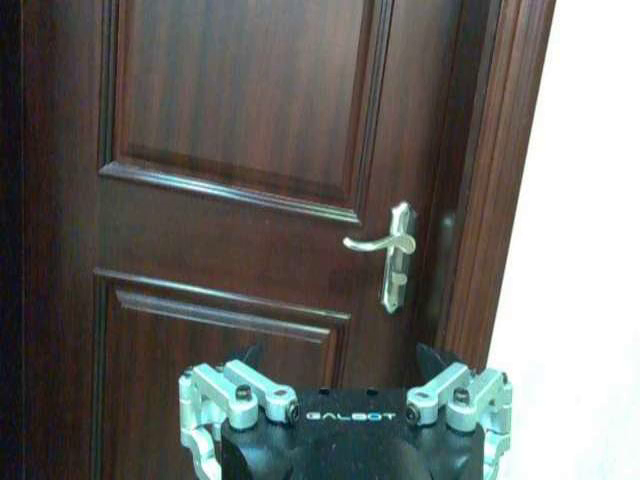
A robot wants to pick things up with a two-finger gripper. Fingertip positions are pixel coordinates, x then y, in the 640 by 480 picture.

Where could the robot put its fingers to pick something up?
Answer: [[376, 227], [376, 253]]

